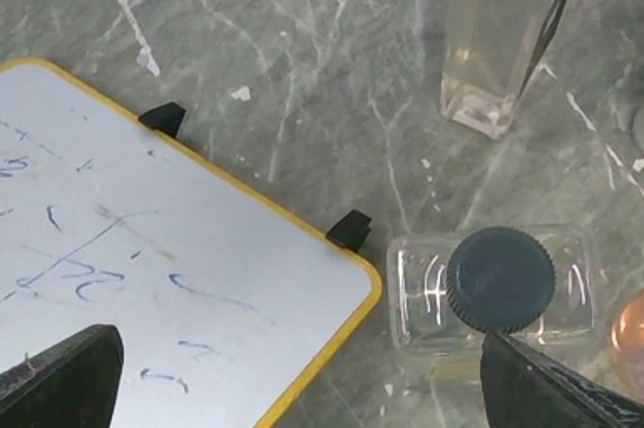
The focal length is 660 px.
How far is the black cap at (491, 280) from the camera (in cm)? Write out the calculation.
Real size ≈ 3.5 cm
Opposite edges: (445, 280), (554, 280)
Size in pixels = 554 - 445 = 109 px
Depth = focal length · real size / size in pixels = 660 · 3.5 / 109 = 21.2 cm
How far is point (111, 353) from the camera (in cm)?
14.6
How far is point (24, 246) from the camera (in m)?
0.342
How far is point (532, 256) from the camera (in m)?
0.216
